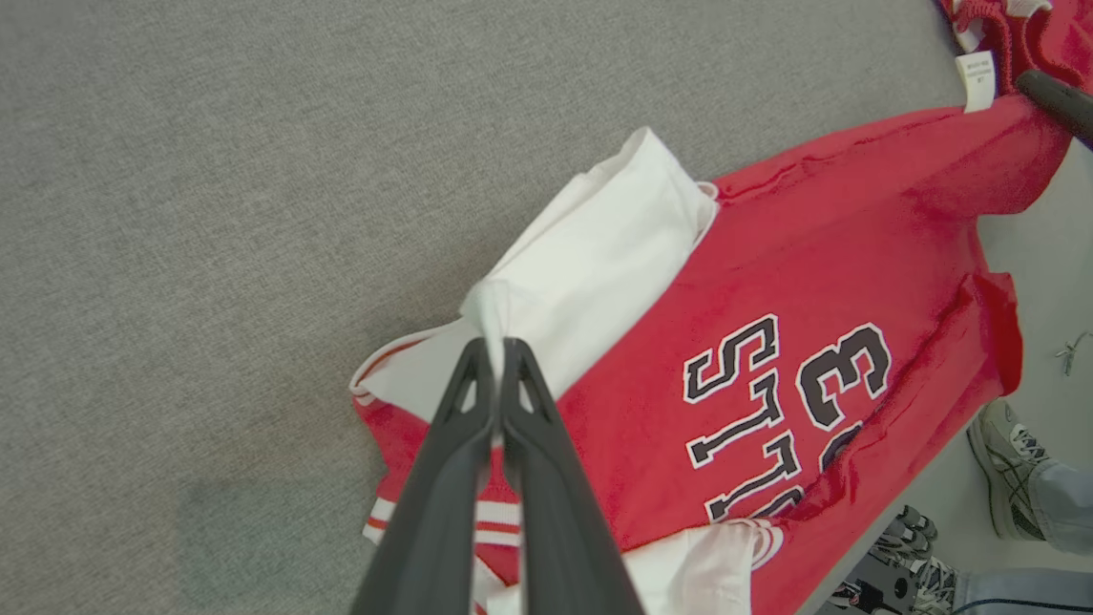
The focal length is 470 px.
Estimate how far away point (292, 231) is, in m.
0.191
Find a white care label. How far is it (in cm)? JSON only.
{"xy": [977, 68], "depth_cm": 24.6}
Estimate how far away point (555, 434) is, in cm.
8.1
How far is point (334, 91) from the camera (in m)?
0.206
